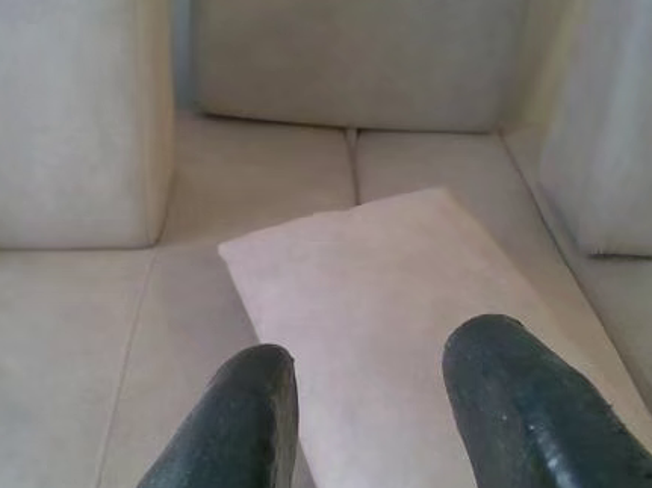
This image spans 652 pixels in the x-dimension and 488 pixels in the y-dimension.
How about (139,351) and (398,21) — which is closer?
(139,351)

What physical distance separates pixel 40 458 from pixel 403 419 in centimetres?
32.2

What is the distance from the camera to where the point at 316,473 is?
17.94 inches

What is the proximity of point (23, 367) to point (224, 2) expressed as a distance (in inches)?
25.48

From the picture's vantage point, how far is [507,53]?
1.052 metres

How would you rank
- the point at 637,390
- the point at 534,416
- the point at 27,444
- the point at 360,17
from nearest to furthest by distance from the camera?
the point at 534,416 < the point at 27,444 < the point at 637,390 < the point at 360,17

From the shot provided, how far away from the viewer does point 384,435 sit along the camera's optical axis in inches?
16.99

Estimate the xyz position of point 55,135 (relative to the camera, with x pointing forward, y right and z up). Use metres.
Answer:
(0.705, -0.314, 0.125)

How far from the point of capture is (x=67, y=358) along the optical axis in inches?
23.93

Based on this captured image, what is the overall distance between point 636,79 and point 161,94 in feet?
1.932

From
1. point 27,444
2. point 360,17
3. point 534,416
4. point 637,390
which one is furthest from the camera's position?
point 360,17

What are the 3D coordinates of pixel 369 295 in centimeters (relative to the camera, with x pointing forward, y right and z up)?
(53.2, 3.8, -4.7)

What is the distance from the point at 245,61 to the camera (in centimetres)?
101.7

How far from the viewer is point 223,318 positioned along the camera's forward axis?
0.678 m

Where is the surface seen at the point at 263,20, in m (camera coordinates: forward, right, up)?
(0.990, -0.099, 0.353)

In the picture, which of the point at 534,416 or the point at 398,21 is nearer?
the point at 534,416

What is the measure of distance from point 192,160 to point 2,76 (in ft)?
1.079

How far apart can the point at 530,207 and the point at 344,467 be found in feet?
2.087

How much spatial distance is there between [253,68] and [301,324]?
0.617m

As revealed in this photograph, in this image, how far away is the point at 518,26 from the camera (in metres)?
1.033

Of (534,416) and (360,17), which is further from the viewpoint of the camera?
(360,17)

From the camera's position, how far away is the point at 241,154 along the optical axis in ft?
3.248

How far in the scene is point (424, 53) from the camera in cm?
104.0
